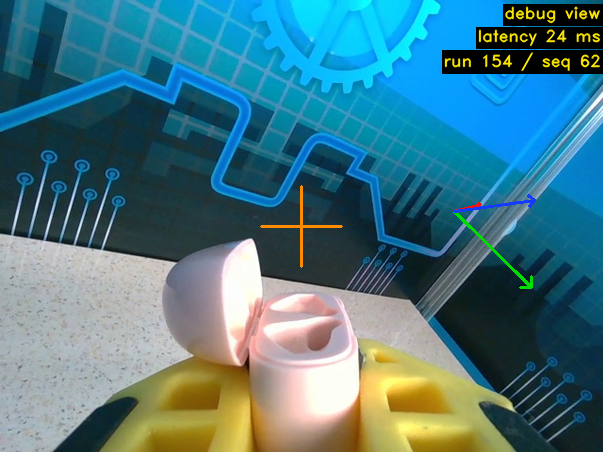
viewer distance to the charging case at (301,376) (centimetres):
5.8
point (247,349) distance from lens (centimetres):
6.9
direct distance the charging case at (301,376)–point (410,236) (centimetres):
78.9
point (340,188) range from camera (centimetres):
66.0
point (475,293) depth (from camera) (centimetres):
89.1
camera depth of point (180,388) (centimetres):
6.8
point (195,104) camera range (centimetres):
48.8
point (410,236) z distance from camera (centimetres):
81.0
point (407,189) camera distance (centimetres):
72.3
